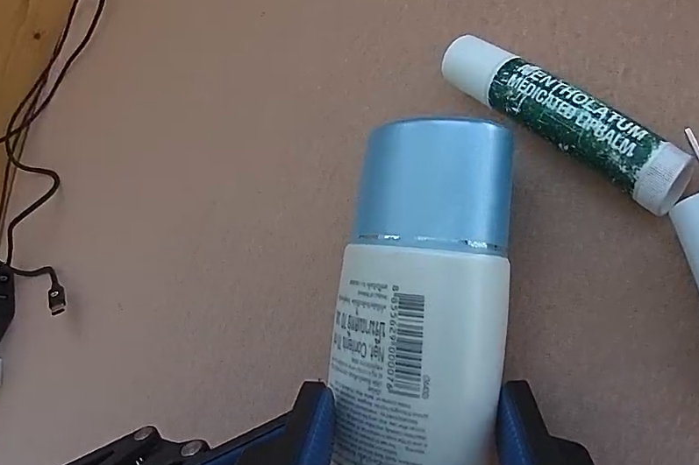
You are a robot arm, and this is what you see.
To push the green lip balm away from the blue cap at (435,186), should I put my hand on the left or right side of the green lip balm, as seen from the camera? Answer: Left.
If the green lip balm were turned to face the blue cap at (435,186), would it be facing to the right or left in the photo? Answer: Left.
